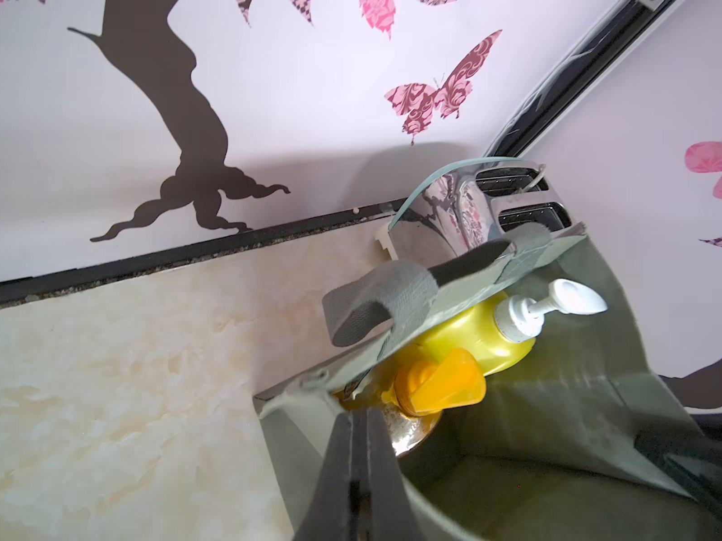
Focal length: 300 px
Checking: how far is the spot at x=82, y=263 from my camera right now?
a: 72.9 cm
b: 38.2 cm
Answer:
b
How much distance lies between the spot at x=68, y=461 and the spot at x=503, y=93, point to point?
a: 75.6 cm
b: 136.5 cm
c: 246.2 cm
d: 444.2 cm
Answer:
a
Say the depth of the spot at x=367, y=46.
a: 77.6 cm
b: 32.2 cm
c: 50.0 cm
Answer:
b
Which is closer: the spot at x=417, y=400, the spot at x=68, y=461?
a: the spot at x=417, y=400
b: the spot at x=68, y=461
Answer:
a
closest to cam between the spot at x=0, y=356 and the spot at x=503, y=93?
a: the spot at x=0, y=356
b: the spot at x=503, y=93
Answer:
a
Work out how far the spot at x=391, y=29 is from the spot at x=82, y=263.
a: 104.5 cm
b: 69.6 cm
c: 46.3 cm
d: 157.0 cm
Answer:
c
